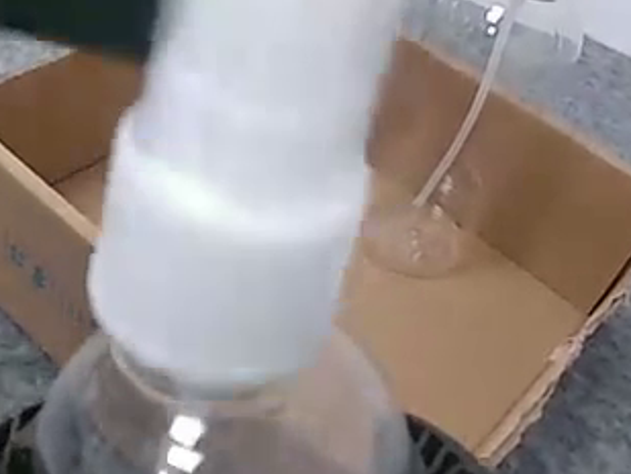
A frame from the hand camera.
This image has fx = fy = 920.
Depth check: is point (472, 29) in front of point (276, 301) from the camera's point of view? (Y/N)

N

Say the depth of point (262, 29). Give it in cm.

about 7.3 centimetres

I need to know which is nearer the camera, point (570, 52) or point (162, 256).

point (162, 256)

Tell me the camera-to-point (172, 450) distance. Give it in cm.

about 8.9 centimetres

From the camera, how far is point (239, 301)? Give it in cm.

about 8.1 centimetres

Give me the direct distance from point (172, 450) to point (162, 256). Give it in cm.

about 2.2 centimetres

